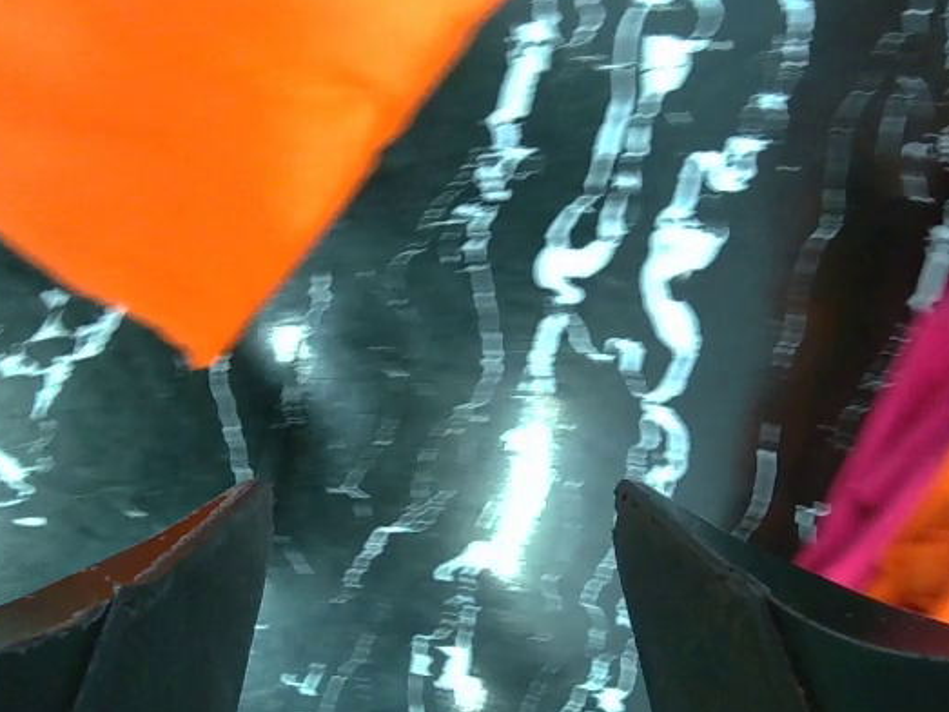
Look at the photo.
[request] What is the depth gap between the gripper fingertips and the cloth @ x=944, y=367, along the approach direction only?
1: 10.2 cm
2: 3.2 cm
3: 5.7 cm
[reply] 1
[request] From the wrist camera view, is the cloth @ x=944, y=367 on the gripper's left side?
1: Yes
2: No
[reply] 2
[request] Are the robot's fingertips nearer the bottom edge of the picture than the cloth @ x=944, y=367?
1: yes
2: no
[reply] 1
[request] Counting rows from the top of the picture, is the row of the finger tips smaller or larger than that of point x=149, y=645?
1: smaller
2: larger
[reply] 1
